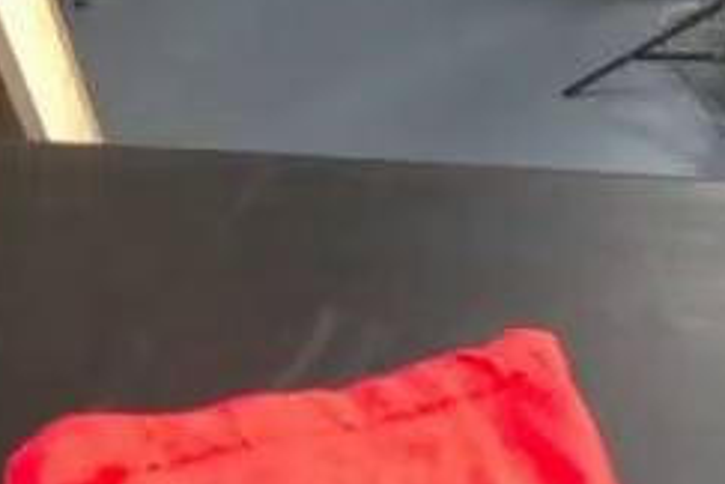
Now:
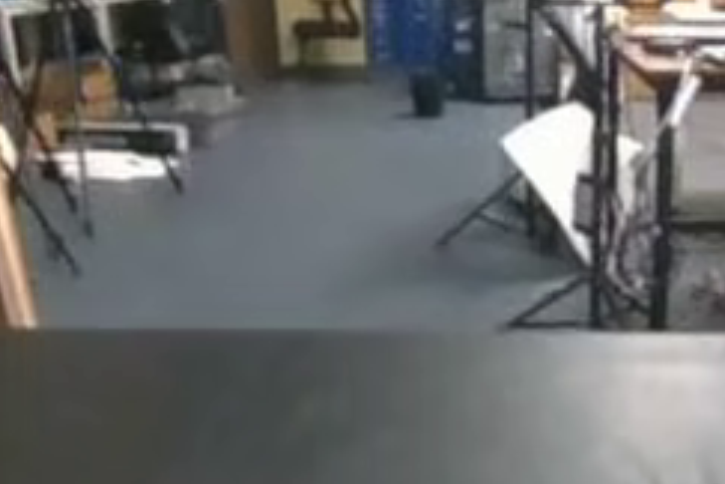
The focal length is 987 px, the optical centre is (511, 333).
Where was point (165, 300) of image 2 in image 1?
[244, 10]
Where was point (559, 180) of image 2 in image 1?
out of view
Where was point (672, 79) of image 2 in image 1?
out of view
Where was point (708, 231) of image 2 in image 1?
out of view
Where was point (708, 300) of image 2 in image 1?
out of view
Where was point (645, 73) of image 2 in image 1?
out of view
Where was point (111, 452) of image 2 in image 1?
out of view
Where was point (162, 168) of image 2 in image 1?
out of view
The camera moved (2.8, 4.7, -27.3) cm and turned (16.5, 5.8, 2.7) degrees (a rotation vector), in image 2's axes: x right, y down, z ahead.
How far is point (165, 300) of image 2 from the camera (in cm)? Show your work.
In image 1: (244, 10)
Lens distortion: small
With the camera's turn undone = (244, 10) rotated by (-16.5, -5.8, -2.7) degrees = (141, 315)
Parallax in x = 141 - 165 = -24 px
Pixels from centre = 141 - 511 = -370 px
Depth = (focal length * move right - pixels from centre * move ahead) / parallax = (987 * 2.8 - (-370) * (-27.3)) / (-24) = (2763.6 - 10101) / (-24) = -7337.4 / (-24) = 305.7 cm
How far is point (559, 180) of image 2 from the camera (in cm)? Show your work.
In image 1: out of view, so can't triangulate
Depth by eye ≈ 316.9 cm
